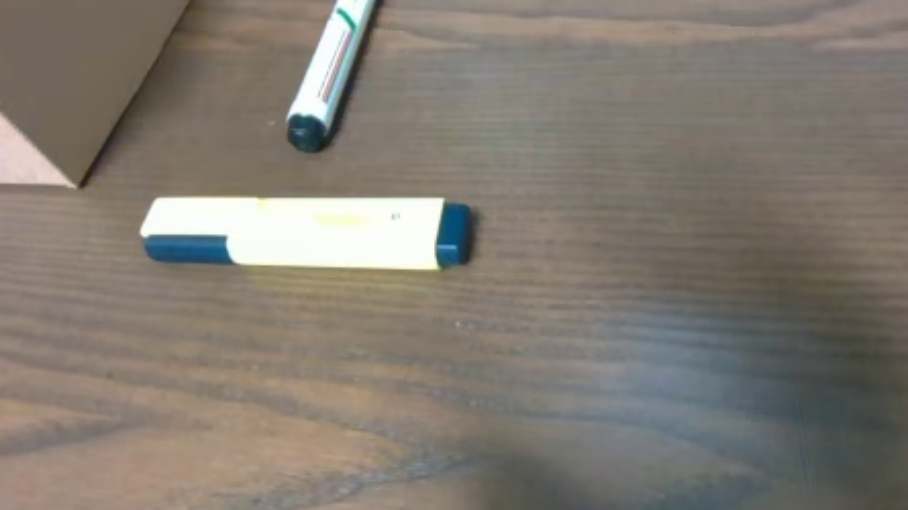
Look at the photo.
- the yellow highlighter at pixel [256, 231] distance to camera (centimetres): 23
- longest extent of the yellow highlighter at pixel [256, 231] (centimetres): 12
